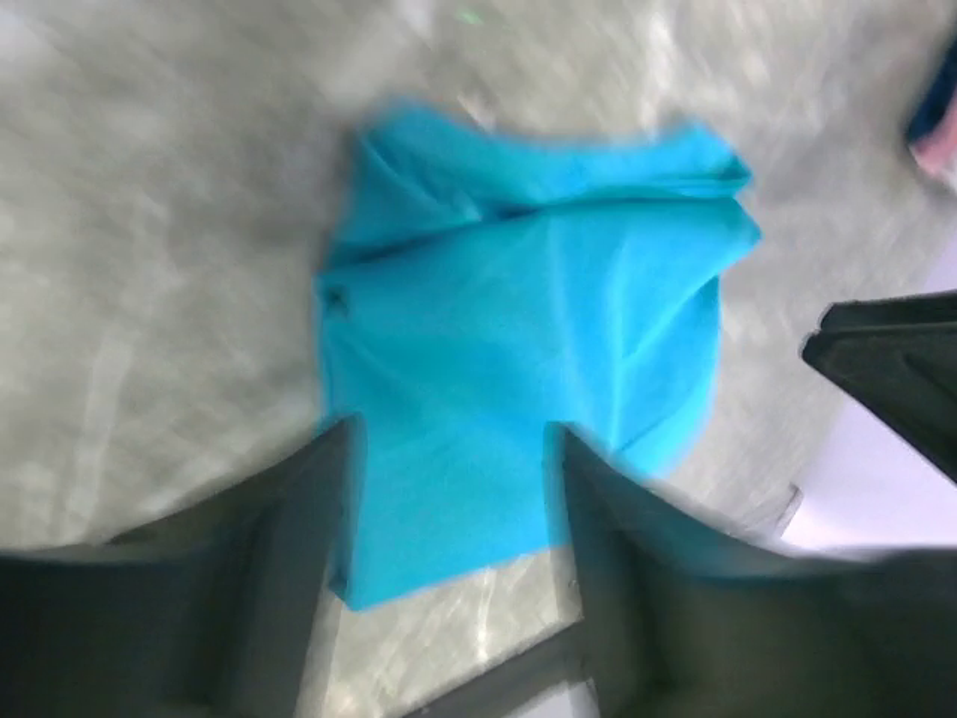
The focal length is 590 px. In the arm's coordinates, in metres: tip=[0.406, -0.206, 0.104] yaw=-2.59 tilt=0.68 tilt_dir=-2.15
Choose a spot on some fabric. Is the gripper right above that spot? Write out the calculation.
Fabric: at (513, 284)
Where the gripper would land: (340, 322)
Error right in the image ≈ 0.065 m
Error up in the image ≈ -0.001 m
Image right, in the arm's axes = (cos(yaw), sin(yaw)) = (cos(-2.59), sin(-2.59)) = (-0.852, -0.524)
Image up, in the arm's axes = (-sin(yaw), cos(yaw)) = (0.524, -0.852)
Move = error right * image right + error up * image up = 0.065 * (-0.852, -0.524) + (-0.001) * (0.524, -0.852) = (-0.056, -0.033) m
Target = tip + move = (0.406, -0.206) + (-0.056, -0.033) = (0.350, -0.239) m
Length of the move = sqrt((-0.056)^2 + (-0.033)^2) = 0.065 m
Lined up (within 0.02 m)? 0.065 >= 0.02, so no
